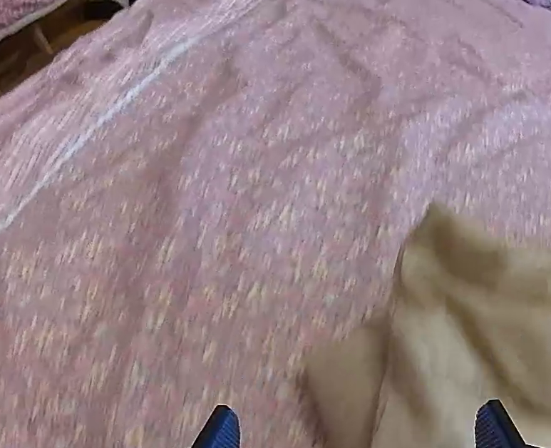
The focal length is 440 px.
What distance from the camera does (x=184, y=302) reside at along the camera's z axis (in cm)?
24.5

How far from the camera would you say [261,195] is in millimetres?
316

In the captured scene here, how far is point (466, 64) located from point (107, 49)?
49.4 cm

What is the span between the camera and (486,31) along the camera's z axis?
2.242 ft

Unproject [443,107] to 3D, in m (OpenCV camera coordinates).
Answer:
(0.173, -0.131, 0.434)

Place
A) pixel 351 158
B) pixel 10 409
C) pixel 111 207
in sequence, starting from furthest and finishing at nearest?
pixel 351 158 > pixel 111 207 > pixel 10 409

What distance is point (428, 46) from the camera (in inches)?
22.77

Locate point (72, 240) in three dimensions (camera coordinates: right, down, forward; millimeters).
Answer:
(-144, 6, 284)

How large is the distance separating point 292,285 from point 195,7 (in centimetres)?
61.8

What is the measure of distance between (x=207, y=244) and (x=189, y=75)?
270 mm

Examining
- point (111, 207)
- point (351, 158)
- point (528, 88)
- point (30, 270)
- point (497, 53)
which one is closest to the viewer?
point (30, 270)

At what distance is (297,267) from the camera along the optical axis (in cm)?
26.9

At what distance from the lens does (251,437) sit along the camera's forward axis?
0.626ft

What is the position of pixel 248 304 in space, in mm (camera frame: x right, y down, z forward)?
(-16, 46, 247)

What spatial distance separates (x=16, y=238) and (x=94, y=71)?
29.0 centimetres

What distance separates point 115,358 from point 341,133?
10.45 inches

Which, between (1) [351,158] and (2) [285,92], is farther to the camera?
(2) [285,92]

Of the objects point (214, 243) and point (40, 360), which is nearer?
point (40, 360)

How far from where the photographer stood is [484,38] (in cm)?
64.6

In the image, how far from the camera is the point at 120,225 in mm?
295

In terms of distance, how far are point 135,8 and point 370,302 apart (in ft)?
2.425

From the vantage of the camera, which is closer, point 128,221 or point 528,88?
point 128,221

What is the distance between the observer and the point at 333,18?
2.122ft
